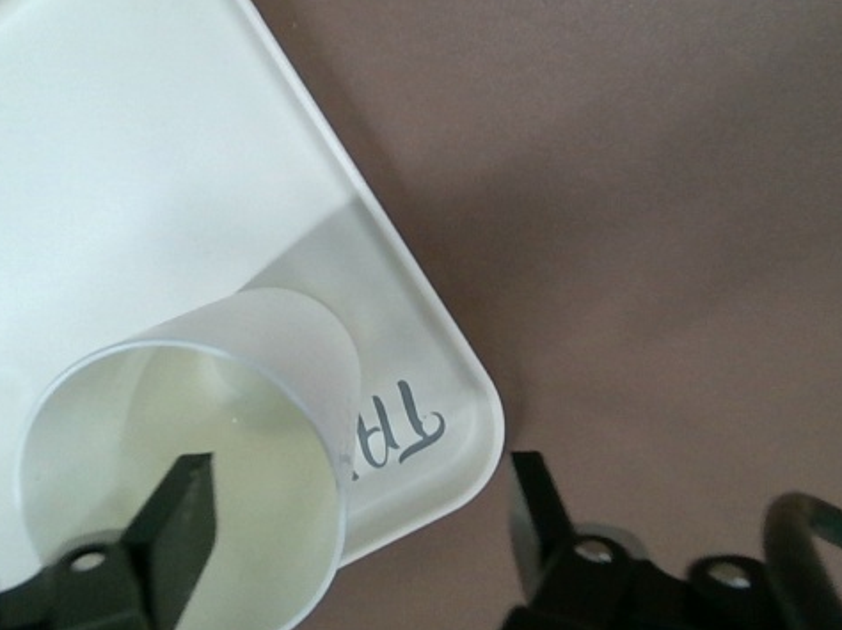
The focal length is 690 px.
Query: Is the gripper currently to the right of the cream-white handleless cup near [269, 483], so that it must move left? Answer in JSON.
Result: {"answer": true}
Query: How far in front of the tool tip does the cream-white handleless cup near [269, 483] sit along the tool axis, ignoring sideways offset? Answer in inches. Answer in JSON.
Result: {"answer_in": 1.9}
